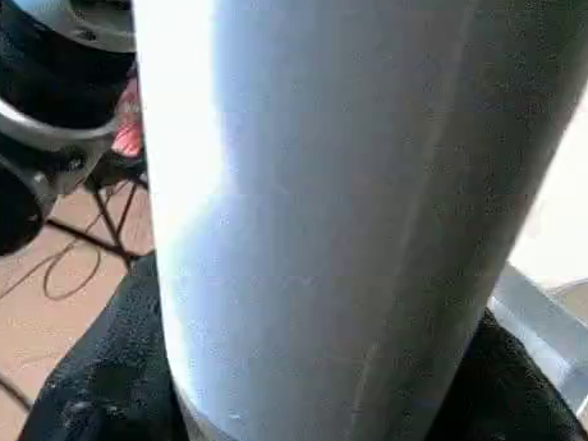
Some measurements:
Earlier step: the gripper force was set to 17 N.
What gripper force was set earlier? The gripper force was set to 17 N.
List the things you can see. Grey cylinder, dark gripper parts, black and silver equipment, thin black legs, cable, floor
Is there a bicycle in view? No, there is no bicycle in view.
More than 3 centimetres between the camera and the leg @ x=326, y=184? Yes
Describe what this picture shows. A smooth silvery-grey cylindrical object fills the middle of the view, held close to the camera between dark gripper parts, with a pale brownish floor, cables and black and silver equipment behind it.
